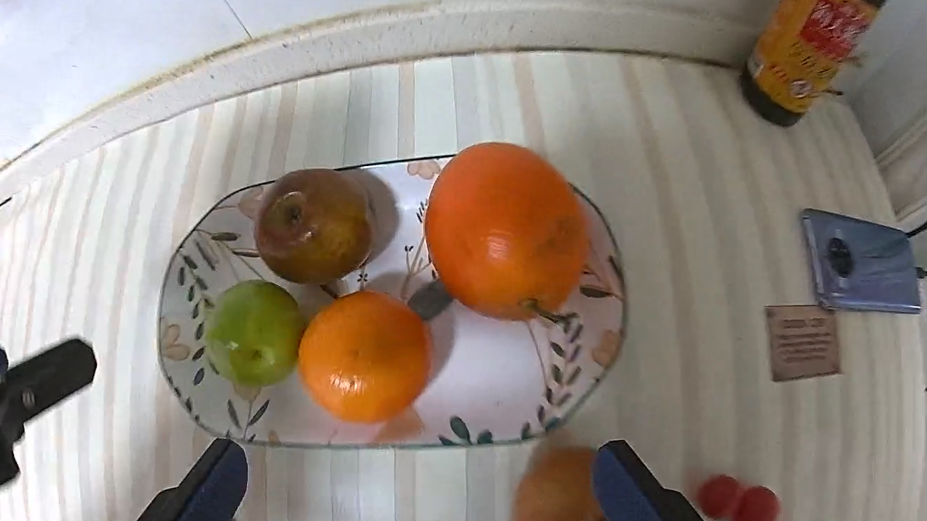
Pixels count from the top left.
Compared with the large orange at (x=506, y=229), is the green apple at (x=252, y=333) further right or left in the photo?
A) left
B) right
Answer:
A) left
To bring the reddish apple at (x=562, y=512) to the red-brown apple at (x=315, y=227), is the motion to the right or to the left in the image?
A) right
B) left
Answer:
B) left
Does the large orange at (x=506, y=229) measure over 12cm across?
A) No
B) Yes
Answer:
A) No
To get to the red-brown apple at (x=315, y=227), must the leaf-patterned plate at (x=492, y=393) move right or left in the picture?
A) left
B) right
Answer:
A) left
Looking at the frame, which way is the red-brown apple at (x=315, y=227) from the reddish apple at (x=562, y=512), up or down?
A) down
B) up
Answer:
B) up
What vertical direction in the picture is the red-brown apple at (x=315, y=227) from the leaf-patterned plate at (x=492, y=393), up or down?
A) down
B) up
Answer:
B) up
